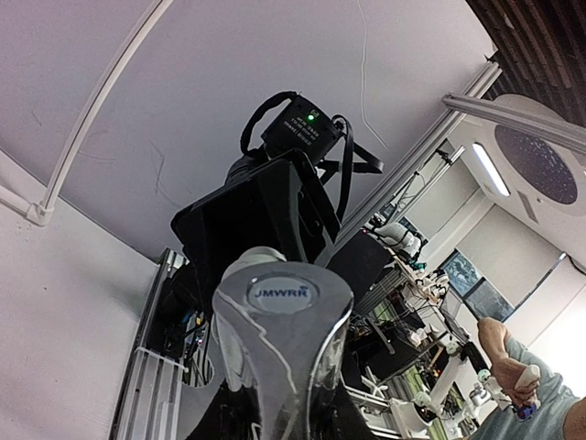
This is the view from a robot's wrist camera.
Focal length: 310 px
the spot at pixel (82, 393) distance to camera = 331 mm
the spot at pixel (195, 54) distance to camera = 539 mm
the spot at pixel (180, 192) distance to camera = 662 mm
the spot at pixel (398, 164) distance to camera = 685 mm
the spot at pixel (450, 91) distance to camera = 623 mm
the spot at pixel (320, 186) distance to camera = 202 mm
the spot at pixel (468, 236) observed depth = 4778 mm
